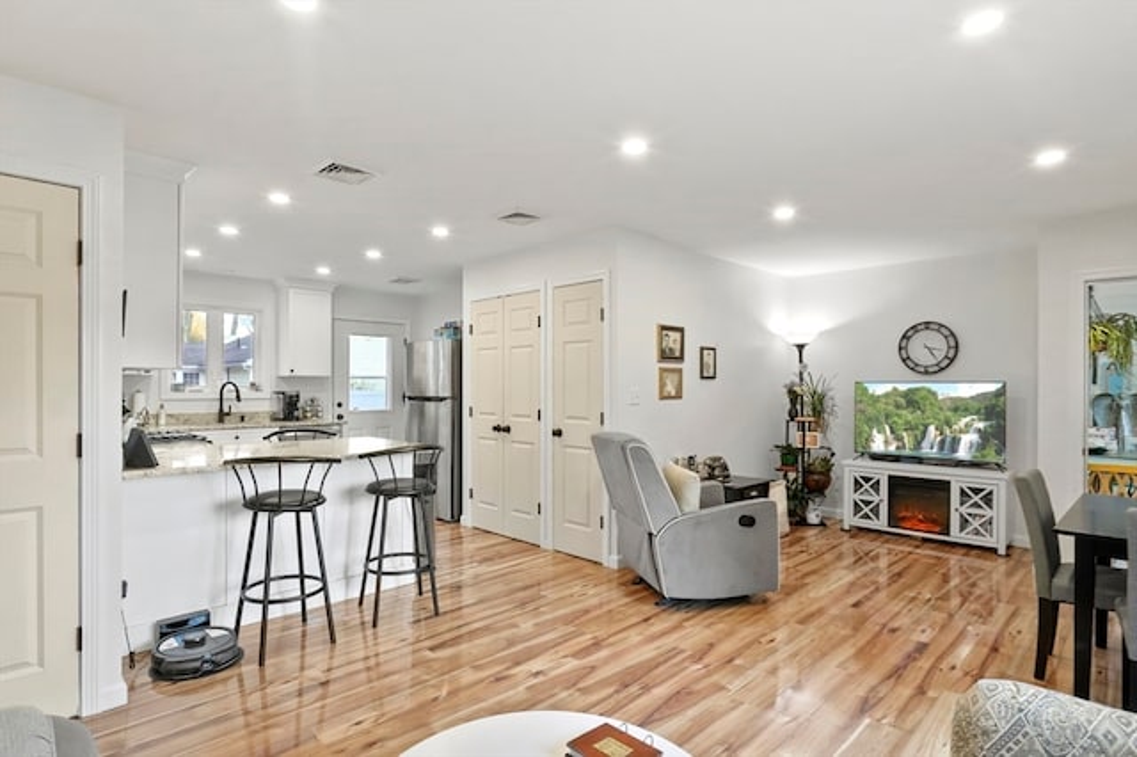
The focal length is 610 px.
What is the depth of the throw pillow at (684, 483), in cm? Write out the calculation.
Edge pixels: (672, 461), (694, 511)
True size: about 34.0 cm
Apparent size = sqrt((694 - 672)^2 + (511 - 461)^2) = 55 px
Distance from the camera = focal length * true size / apparent size = 610 * 34.0 / 55 = 377.1 cm
